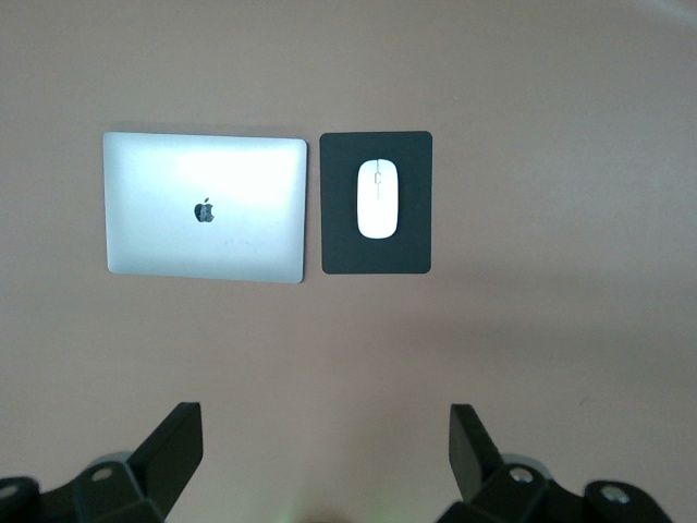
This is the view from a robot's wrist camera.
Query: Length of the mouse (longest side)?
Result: roughly 11.5 cm
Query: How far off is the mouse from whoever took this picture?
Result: roughly 61.4 cm
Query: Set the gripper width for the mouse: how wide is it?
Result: roughly 5.9 cm
